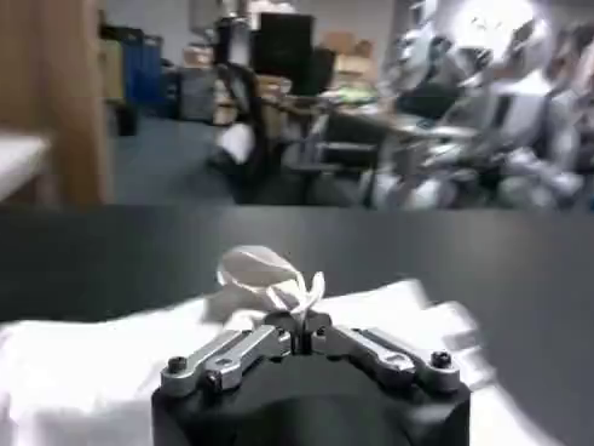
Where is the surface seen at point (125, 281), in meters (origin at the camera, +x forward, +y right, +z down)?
(0.388, -0.171, 0.058)

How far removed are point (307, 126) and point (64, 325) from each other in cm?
209.1

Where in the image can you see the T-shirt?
(269, 278)

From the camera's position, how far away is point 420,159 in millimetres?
1853

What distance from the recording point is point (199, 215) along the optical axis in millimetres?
558

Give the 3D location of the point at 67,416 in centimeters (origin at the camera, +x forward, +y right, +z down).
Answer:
(23.8, -14.2, 11.9)

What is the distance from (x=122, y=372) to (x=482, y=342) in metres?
0.296

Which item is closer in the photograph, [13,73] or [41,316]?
[41,316]

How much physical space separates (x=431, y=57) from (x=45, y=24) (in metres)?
2.391

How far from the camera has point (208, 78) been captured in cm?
573.7

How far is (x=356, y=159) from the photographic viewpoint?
4.033 metres

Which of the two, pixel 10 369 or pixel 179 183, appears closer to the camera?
pixel 10 369

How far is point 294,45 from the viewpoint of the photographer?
2.268 m

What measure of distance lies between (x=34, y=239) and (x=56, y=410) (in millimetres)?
276

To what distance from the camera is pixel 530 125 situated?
5.831ft

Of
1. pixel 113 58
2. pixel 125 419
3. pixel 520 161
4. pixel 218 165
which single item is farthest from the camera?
pixel 113 58

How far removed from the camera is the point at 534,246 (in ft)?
1.858

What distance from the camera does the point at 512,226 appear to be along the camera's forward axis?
2.064 feet
